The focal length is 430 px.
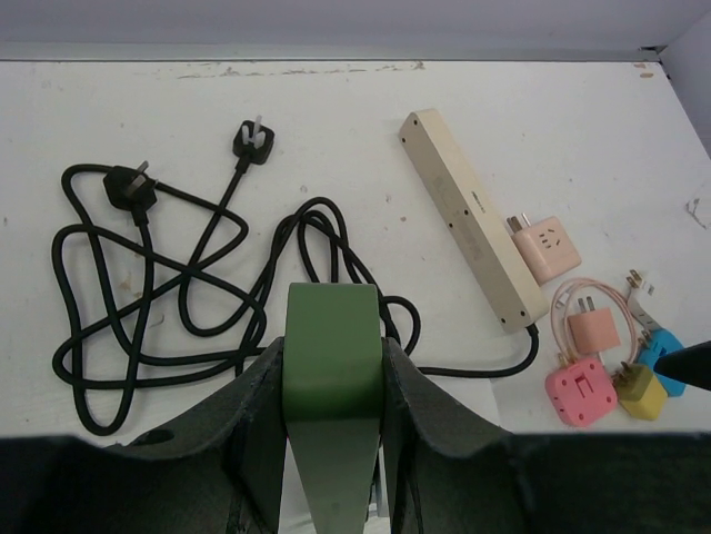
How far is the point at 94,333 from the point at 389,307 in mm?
252

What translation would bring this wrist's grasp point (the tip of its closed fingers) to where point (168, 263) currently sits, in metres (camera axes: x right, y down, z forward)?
(-0.144, -0.030, 0.189)

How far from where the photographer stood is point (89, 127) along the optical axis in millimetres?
393

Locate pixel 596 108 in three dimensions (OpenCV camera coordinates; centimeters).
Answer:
(33.3, -23.1, 61.1)

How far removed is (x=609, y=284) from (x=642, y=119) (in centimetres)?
29.6

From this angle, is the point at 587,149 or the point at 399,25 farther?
the point at 587,149

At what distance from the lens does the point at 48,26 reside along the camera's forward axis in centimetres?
40.3

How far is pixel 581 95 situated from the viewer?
0.611 meters

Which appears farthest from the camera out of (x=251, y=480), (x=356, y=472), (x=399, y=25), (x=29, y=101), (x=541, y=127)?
(x=541, y=127)

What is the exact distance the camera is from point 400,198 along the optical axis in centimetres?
46.5

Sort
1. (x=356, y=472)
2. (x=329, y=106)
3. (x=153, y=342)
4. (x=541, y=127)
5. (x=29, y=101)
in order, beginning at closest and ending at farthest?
1. (x=356, y=472)
2. (x=153, y=342)
3. (x=29, y=101)
4. (x=329, y=106)
5. (x=541, y=127)

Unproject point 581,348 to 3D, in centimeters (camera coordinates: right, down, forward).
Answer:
(23.4, 8.3, 46.0)

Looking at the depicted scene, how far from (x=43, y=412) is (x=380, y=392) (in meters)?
0.318

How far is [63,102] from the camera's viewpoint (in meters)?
0.394

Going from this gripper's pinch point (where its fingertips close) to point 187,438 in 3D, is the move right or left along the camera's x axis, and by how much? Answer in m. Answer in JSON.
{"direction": "left", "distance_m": 0.021}

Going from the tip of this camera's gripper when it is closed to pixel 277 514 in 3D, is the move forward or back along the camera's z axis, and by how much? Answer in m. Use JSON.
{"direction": "back", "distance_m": 0.032}

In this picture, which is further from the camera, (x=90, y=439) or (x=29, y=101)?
(x=29, y=101)

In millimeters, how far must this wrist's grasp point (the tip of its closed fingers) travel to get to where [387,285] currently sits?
282

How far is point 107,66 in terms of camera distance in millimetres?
417

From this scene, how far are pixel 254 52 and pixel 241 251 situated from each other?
0.242 meters

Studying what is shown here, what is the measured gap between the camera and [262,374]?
10.8 cm

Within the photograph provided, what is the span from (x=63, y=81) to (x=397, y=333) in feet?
1.269

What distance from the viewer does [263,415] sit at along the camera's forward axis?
0.318 feet

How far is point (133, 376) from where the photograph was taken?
0.313 meters

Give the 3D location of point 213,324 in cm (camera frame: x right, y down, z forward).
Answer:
(-12.7, 4.6, 37.0)

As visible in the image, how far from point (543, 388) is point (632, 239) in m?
0.250

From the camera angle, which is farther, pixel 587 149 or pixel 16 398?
pixel 587 149
